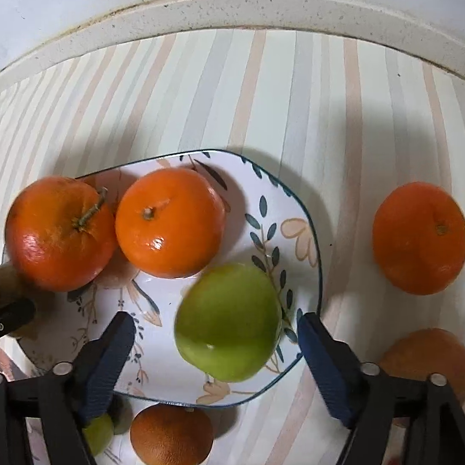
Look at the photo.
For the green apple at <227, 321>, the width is 2 in.
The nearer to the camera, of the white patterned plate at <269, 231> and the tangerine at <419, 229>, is the tangerine.
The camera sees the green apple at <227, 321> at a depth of 5 in.
